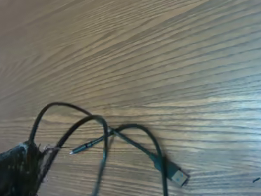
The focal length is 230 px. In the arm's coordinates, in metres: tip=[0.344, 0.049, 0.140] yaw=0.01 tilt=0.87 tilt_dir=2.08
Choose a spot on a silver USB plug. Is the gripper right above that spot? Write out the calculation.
Silver USB plug: at (178, 175)
Where the gripper would land: (233, 149)
Gap right in the picture ≈ -0.060 m
Gap up in the picture ≈ -0.028 m
Picture right, in the arm's axes = (cos(yaw), sin(yaw)) = (cos(0.01), sin(0.01)) = (1.000, 0.010)
Picture up, in the arm's axes = (-sin(yaw), cos(yaw)) = (-0.010, 1.000)
Move = gap right * picture right + gap up * picture up = -0.060 * (1.000, 0.010) + (-0.028) * (-0.010, 1.000) = (-0.060, -0.029) m
Target = tip + move = (0.344, 0.049) + (-0.060, -0.029) = (0.284, 0.020) m
Length of the move = sqrt((-0.060)^2 + (-0.029)^2) = 0.067 m
Lined up (within 0.02 m)? 0.067 >= 0.02, so no
